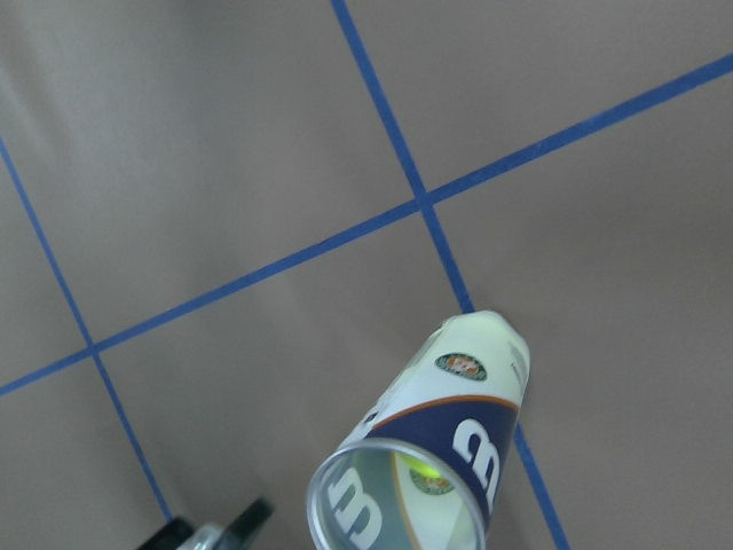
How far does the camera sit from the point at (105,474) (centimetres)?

59.9 centimeters

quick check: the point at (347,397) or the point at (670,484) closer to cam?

the point at (670,484)

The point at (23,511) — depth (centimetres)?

67.6 centimeters

